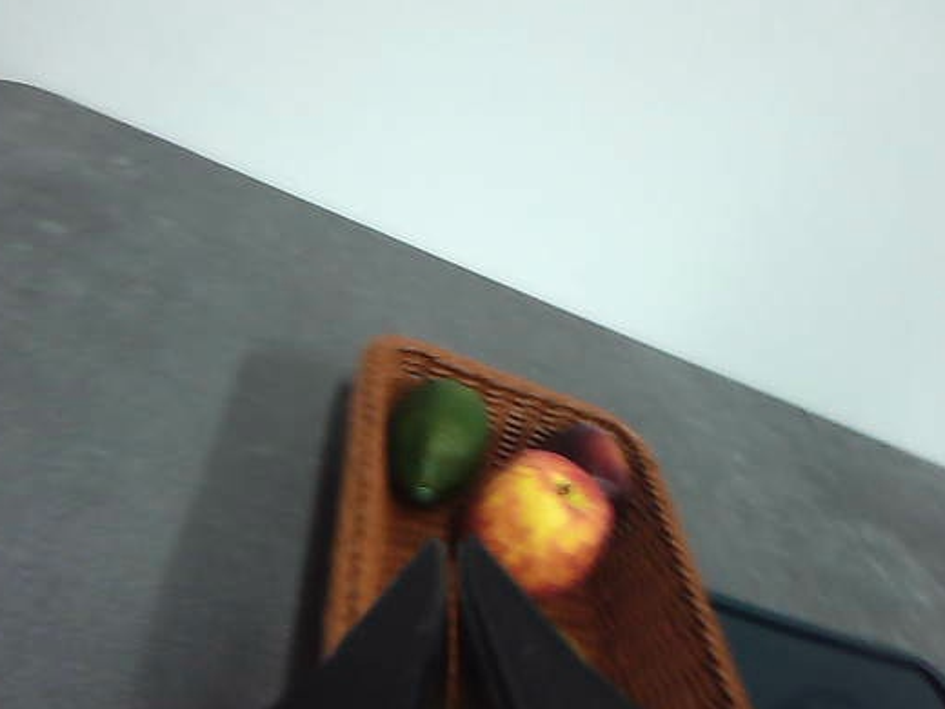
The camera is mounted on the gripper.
**I need to know whether the brown basket at (x=644, y=622) is less than 0.7 meters from the hand's fingertips. True or false?**
true

**Quick check: fingertips to the red-and-yellow apple at (x=542, y=517), along the approach axis, how far?**
around 0.238 meters

**How much space is there between your fingertips and the green fruit at (x=437, y=435)?**
around 0.310 meters

